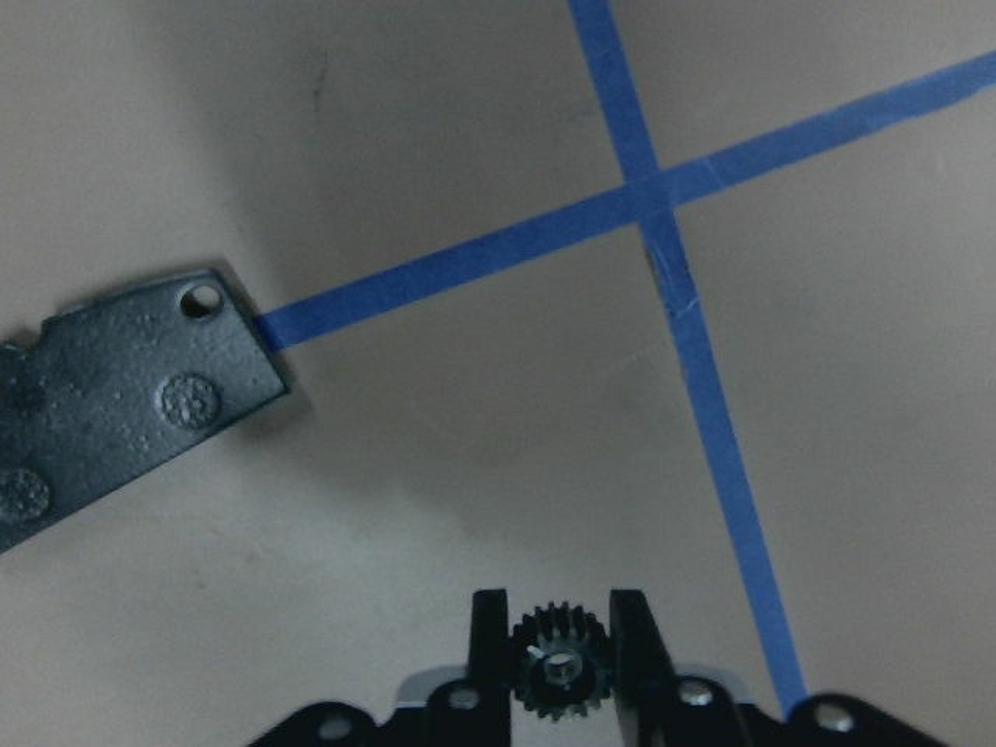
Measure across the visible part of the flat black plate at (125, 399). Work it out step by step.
Physical size ≈ 4.0 cm
Opposite edges: (59, 313), (147, 471)
Size in pixels = √((147 - 59)² + (471 - 313)²) = 181 px
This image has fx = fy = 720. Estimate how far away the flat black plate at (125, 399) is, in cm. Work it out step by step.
Depth = focal length × physical size / size in pixels = 720 × 4.0 / 181 = 15.9 cm
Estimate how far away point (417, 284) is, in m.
0.181
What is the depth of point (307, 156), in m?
0.171
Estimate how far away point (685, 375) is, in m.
0.199
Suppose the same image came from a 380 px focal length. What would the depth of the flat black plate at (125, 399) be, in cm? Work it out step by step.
Depth = focal length × physical size / size in pixels = 380 × 4.0 / 181 = 8.4 cm
